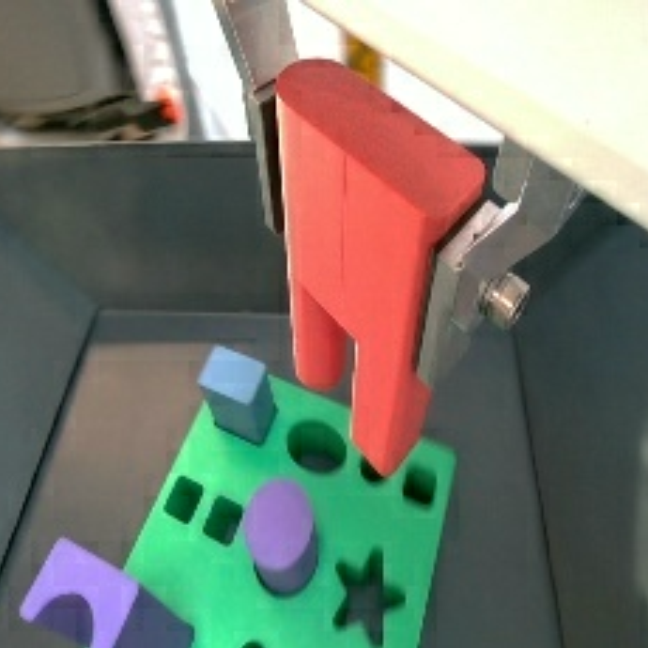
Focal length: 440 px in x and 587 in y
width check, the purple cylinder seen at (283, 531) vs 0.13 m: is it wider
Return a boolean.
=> false
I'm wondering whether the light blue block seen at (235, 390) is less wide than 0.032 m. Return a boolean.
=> false
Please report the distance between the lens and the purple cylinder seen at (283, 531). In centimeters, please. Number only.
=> 30.6
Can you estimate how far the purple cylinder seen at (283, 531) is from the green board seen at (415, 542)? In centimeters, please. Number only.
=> 11.0
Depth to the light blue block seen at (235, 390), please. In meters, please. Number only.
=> 0.358
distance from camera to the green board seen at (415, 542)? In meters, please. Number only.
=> 0.348
